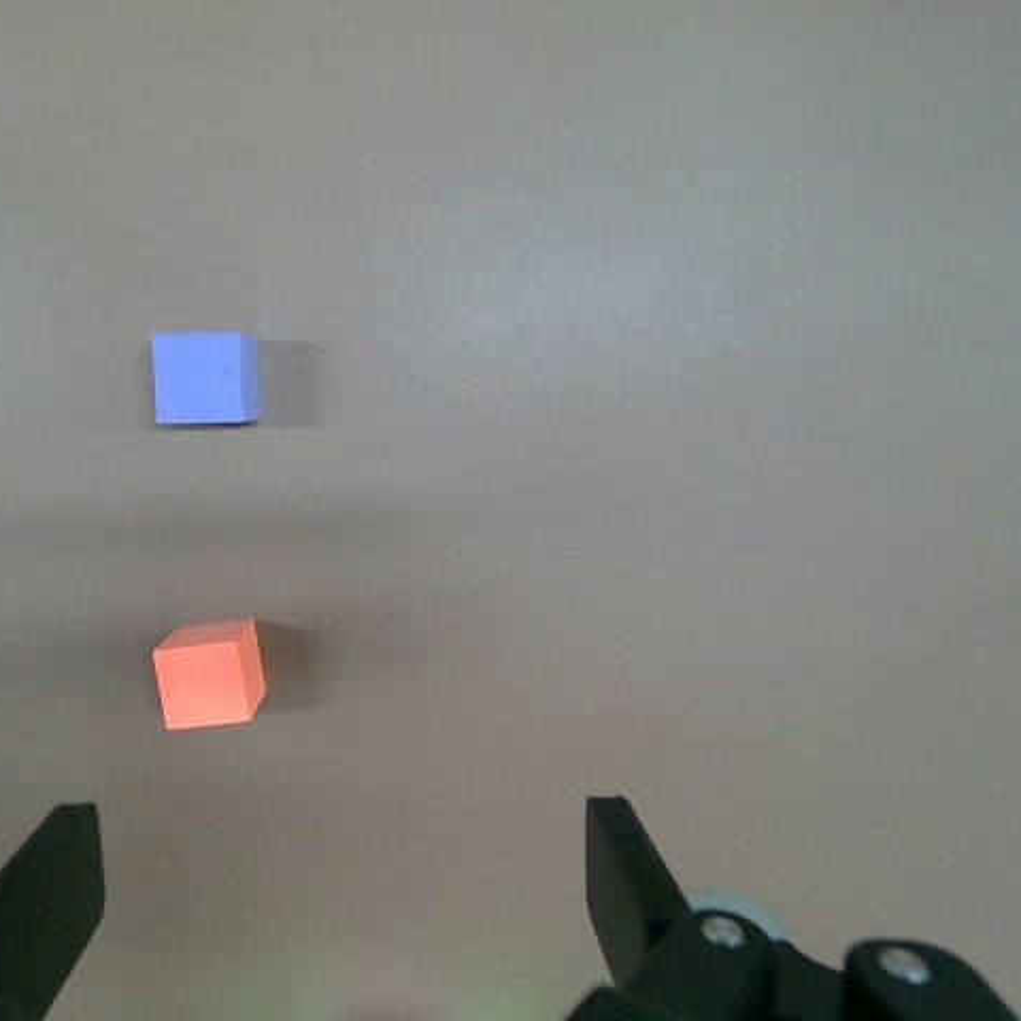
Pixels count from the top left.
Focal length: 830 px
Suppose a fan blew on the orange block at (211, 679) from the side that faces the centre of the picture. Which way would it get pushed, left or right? left
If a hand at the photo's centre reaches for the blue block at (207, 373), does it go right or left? left
